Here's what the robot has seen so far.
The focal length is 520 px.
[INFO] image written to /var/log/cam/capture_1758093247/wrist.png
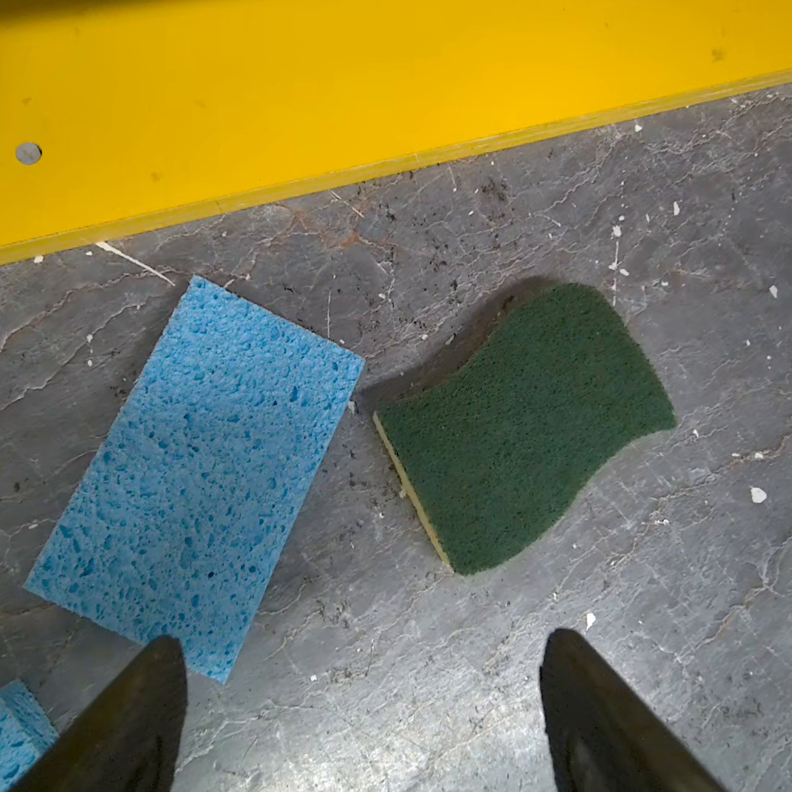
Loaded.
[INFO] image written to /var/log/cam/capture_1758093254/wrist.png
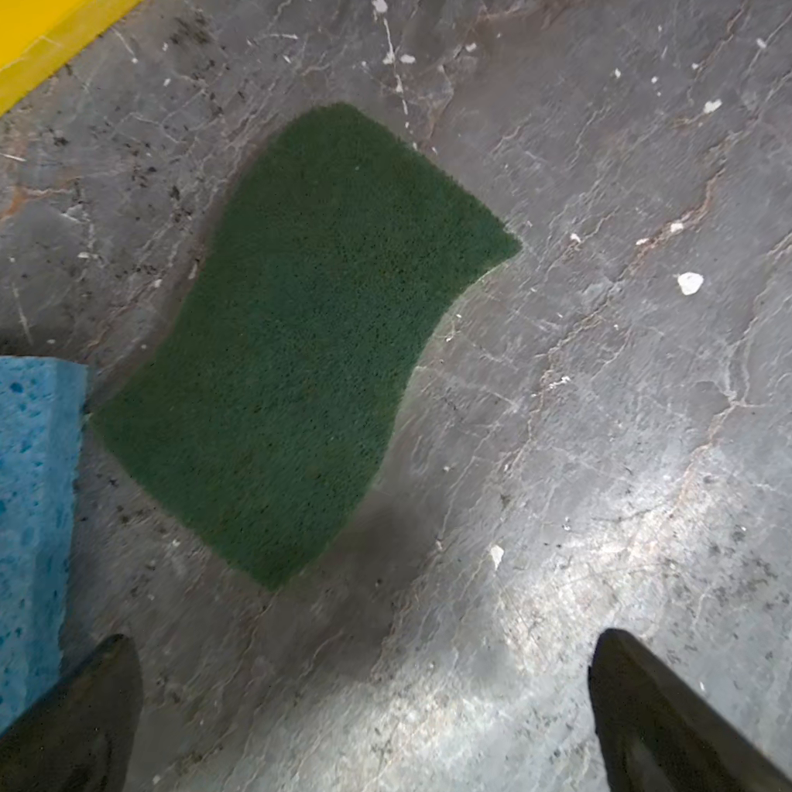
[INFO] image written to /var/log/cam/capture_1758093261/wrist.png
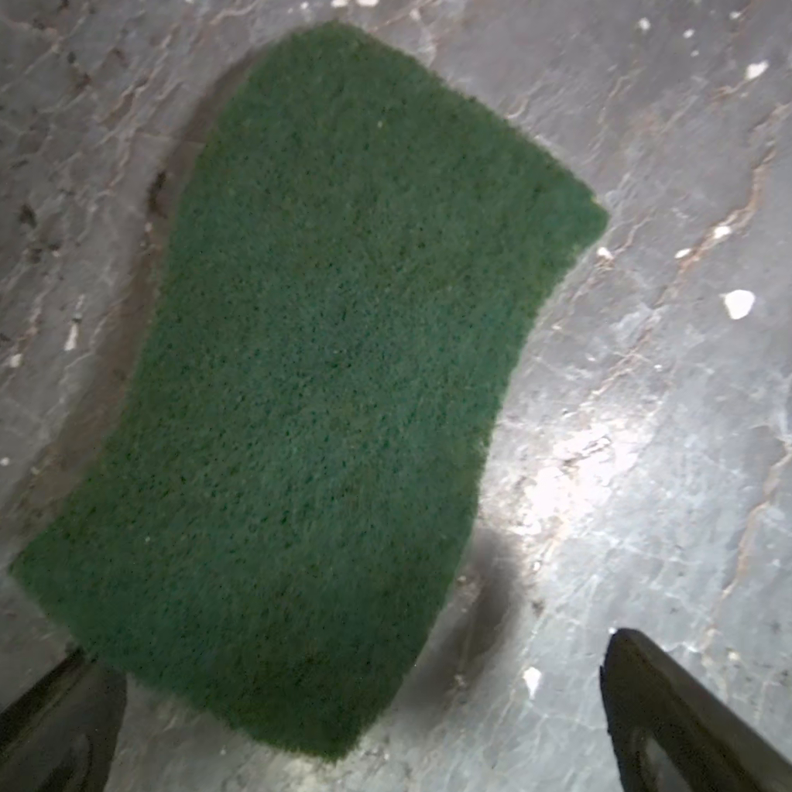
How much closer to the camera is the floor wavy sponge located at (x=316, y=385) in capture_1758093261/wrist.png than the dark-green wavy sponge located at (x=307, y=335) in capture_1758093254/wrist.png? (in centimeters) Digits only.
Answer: 2.6
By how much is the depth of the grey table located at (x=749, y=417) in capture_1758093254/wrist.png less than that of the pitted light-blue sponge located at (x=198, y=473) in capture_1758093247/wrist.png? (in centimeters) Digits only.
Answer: 3.6
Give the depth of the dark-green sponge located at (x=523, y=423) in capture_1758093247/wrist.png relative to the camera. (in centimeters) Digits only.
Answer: 20.3
